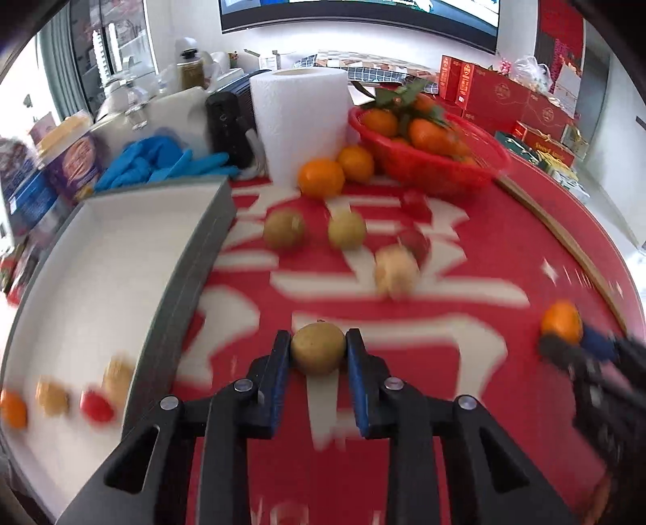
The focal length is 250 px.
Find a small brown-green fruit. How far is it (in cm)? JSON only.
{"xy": [318, 350], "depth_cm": 10.2}
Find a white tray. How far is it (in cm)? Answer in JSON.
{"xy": [121, 259], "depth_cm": 16.4}
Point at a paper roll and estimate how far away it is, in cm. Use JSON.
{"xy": [301, 121], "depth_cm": 16.1}
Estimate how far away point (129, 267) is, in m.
0.158
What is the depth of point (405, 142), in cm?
18.2
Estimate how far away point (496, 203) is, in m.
0.199
